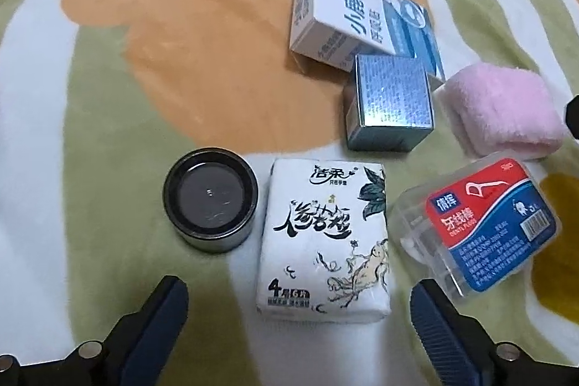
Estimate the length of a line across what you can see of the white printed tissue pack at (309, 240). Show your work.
Actual size ≈ 4.6 cm
Opposite edges: (261, 238), (387, 245)
Size in the image = √((387 − 261)² + (245 − 238)²) = 126 px
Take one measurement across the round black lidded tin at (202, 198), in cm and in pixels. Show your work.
Actual size ≈ 3.5 cm
Opposite edges: (163, 189), (255, 210)
Size in the image = √((255 − 163)² + (210 − 189)²) = 94 px
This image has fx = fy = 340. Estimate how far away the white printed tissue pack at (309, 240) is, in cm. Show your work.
Depth = focal length × actual size ÷ size in the image = 340 × 4.6 ÷ 126 = 12.4 cm
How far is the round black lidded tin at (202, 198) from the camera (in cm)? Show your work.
Depth = focal length × actual size ÷ size in the image = 340 × 3.5 ÷ 94 = 12.7 cm
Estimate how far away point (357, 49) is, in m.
0.154
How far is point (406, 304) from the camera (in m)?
0.133
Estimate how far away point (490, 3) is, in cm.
23.8
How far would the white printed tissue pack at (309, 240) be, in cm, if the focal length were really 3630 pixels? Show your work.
Depth = focal length × actual size ÷ size in the image = 3630 × 4.6 ÷ 126 = 132.5 cm
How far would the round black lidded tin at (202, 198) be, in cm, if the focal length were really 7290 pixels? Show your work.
Depth = focal length × actual size ÷ size in the image = 7290 × 3.5 ÷ 94 = 271.4 cm
